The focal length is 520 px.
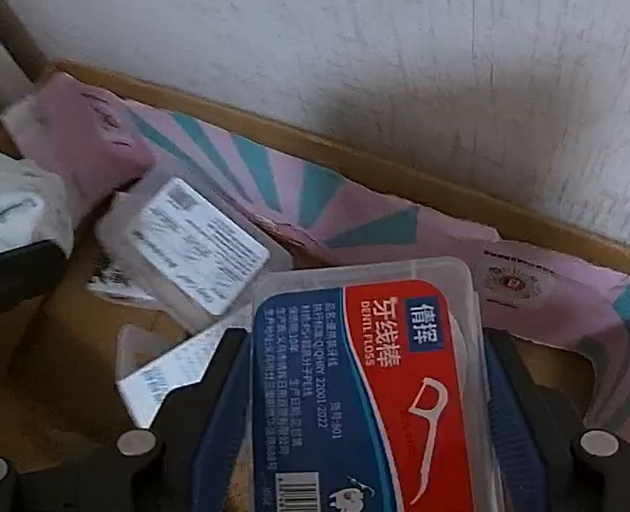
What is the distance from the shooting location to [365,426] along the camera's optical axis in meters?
0.10

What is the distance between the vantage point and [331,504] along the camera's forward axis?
0.10 metres

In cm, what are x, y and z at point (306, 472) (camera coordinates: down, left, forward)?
(4.4, 0.2, 9.9)

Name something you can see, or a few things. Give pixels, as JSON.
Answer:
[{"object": "clear plastic dental floss box", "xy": [376, 428]}]

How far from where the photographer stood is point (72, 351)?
0.899 feet

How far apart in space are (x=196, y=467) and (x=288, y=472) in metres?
0.03

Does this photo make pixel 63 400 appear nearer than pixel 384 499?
No

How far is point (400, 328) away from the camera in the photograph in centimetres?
10.8

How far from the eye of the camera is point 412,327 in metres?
0.11

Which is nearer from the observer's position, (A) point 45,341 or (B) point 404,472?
(B) point 404,472

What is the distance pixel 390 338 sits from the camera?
0.352ft

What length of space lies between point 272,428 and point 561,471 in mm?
58

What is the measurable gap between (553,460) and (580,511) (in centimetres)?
1.1

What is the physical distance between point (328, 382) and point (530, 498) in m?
0.05

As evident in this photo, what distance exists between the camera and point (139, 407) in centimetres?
19.1

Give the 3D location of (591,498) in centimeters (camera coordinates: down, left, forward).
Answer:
(3.7, -3.9, 6.3)

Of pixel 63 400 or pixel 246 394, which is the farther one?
pixel 63 400

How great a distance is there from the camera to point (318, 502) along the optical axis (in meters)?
0.10
